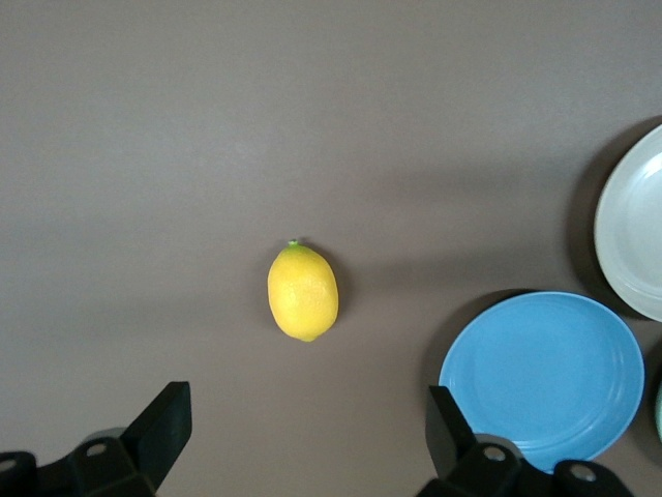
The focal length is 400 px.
**Question:** To reach the lemon, how far do I go left or right, up or down, forward or back? [centimeters] No need to be exact.
**Answer:** 2 cm left, 2 cm up and 18 cm forward to get there.

